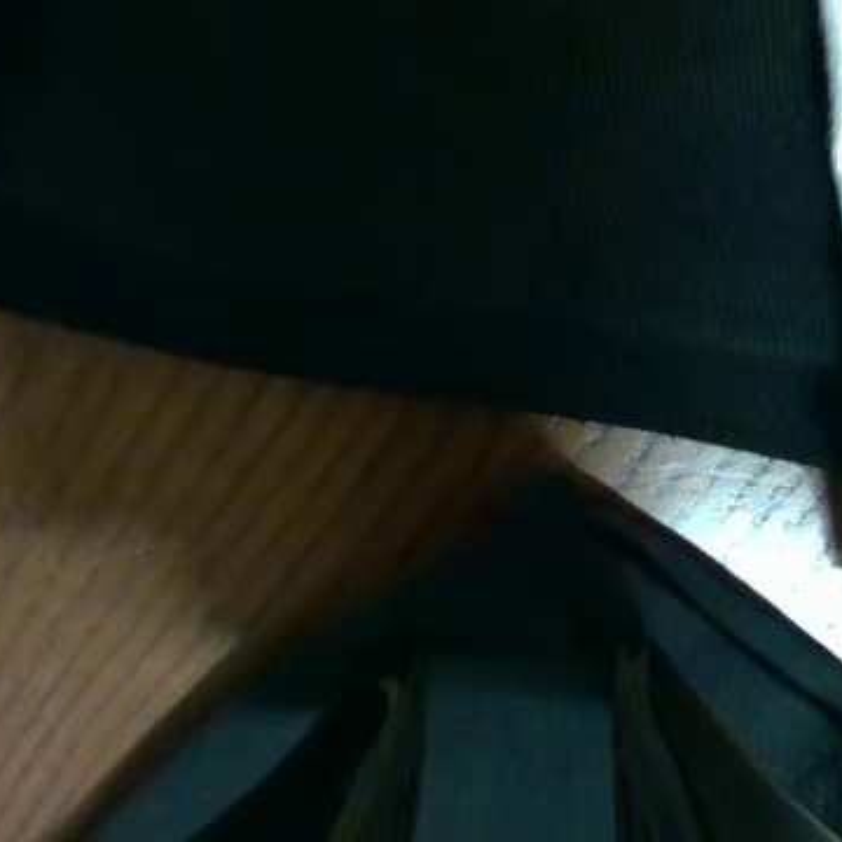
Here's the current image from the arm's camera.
The black fabric at (473, 199) has a depth from the camera of 7.5cm.
The planar move that aligns the end effector with the black fabric at (473, 199) is 0.5cm to the left and 5.9cm up.
